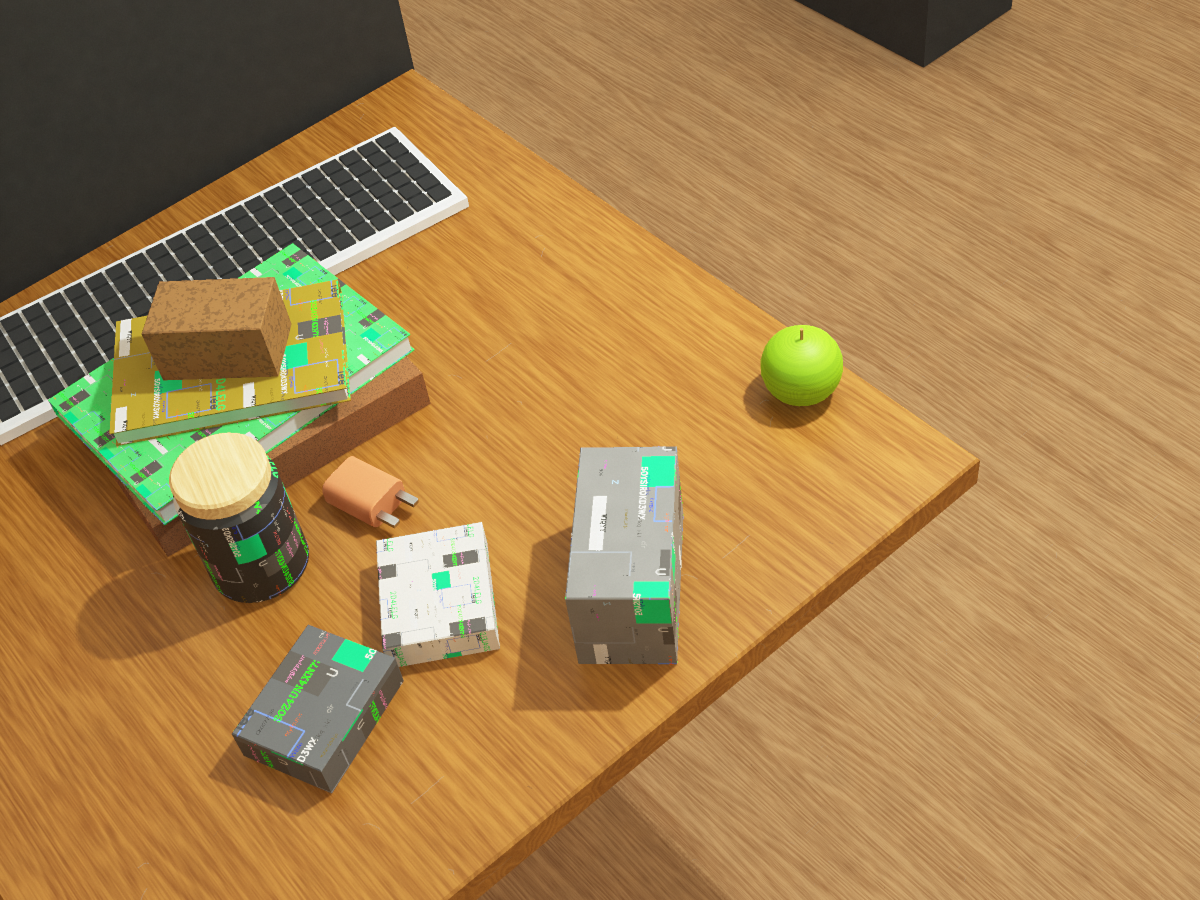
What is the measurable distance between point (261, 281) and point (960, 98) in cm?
149.9

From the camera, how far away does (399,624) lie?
1021 mm

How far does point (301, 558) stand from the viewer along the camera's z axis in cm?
107.4

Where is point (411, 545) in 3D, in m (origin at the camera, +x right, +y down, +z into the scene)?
(-0.132, 0.067, 1.063)

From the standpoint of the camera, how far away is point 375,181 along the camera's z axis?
4.396 feet

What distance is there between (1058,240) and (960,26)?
1.537ft

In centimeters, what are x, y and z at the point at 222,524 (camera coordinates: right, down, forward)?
(-24.9, 4.9, 100.4)

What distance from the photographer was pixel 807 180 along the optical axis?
7.317ft

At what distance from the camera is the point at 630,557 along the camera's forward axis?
0.973m

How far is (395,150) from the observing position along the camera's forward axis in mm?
1366

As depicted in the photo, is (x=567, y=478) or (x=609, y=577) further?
(x=567, y=478)

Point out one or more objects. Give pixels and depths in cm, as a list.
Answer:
- keyboard (227, 243): 130.6 cm

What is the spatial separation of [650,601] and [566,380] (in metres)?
0.281

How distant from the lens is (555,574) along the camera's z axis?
1066 millimetres

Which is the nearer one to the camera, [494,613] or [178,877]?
[178,877]

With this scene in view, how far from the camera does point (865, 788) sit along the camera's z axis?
159.7cm

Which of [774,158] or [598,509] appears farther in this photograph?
[774,158]

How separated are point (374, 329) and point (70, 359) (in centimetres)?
26.5
